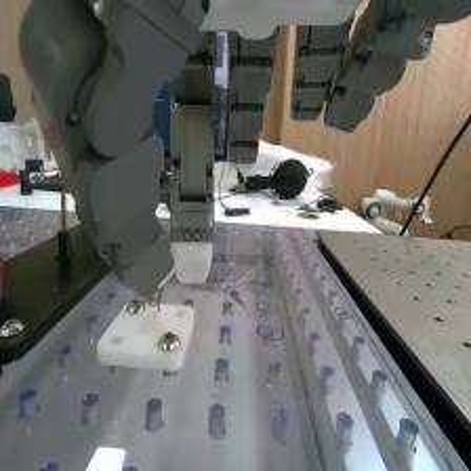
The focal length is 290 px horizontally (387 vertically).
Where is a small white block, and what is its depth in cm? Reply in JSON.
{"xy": [131, 341], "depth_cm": 13.5}
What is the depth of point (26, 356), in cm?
13.1
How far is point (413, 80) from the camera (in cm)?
243.8
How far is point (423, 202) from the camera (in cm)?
229.7
